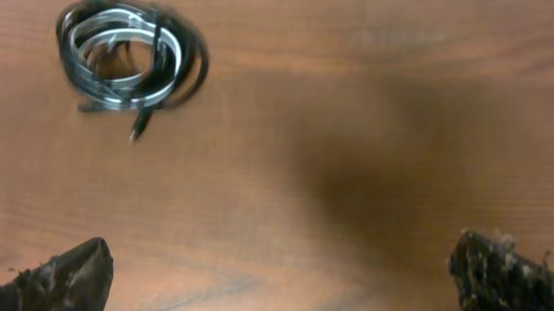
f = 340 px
**Question:** Depth to the spot at pixel (535,235), please.
**Answer:** The camera is 0.247 metres from the spot at pixel (535,235).

**Question:** How far into the scene is the spot at pixel (283,162), counting from the camera?
**Answer:** 0.284 metres.

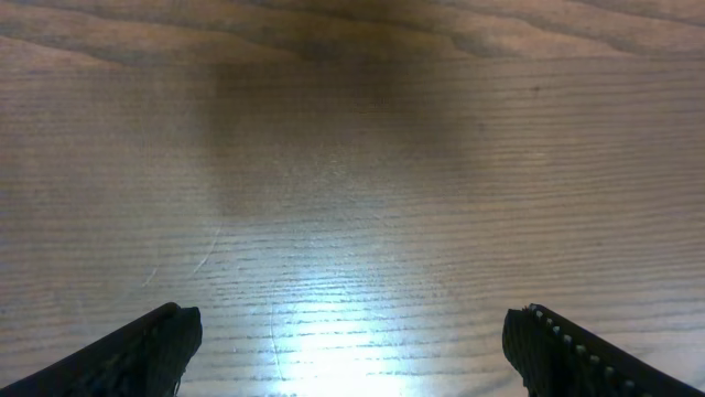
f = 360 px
**Question:** Depth to the spot at pixel (666,236), please.
**Answer:** The camera is 0.217 metres from the spot at pixel (666,236).

**Question:** How far into the scene is the spot at pixel (328,193), counting from the camera?
**Answer:** 0.184 metres.

